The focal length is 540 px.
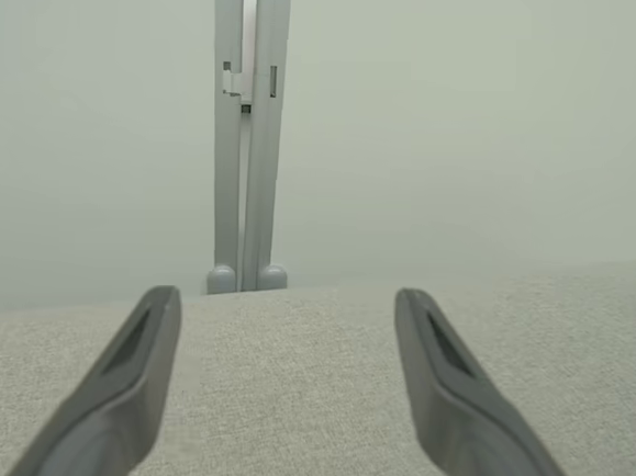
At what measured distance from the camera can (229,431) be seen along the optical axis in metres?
0.266

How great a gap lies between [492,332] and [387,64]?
1.373ft

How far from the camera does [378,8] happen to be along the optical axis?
2.172 feet

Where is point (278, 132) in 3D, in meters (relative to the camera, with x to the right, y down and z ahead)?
(-0.050, -0.132, 0.679)

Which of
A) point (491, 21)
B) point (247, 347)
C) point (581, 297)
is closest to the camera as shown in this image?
point (247, 347)

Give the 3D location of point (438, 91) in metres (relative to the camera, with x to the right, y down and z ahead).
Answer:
(0.157, -0.191, 0.734)

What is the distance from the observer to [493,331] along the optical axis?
0.392m

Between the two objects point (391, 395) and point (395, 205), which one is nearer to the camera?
point (391, 395)

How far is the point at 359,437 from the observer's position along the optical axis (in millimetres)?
274

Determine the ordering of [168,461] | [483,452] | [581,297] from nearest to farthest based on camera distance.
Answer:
1. [483,452]
2. [168,461]
3. [581,297]

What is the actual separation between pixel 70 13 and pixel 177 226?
10.63 inches

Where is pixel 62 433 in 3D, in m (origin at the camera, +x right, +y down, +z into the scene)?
(-0.034, 0.026, 0.068)

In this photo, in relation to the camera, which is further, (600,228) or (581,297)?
(600,228)

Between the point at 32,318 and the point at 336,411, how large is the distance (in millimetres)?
228

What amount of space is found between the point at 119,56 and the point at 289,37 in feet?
0.637

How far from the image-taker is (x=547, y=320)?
41.9cm

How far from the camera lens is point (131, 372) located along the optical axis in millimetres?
80

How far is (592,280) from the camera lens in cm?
51.3

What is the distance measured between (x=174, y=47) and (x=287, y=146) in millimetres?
178

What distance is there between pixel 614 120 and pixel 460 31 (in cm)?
31.8

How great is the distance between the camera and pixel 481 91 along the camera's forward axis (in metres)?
0.757

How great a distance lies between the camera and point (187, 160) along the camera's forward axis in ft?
2.177

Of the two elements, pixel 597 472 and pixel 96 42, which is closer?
pixel 597 472
